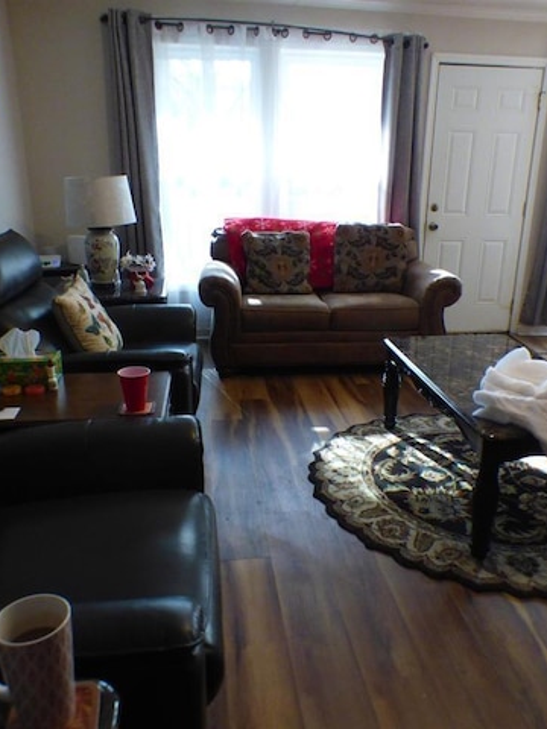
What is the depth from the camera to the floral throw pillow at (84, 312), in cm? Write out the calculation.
Edge pixels: (71, 278), (120, 350)
Real span across the view ~ 35.6 cm
Span in pixels = sqrt((120 - 71)**2 + (350 - 278)**2) = 87 px
Focal length ~ 570 px
Depth = focal length * real span / span in pixels = 570 * 35.6 / 87 = 233.2 cm
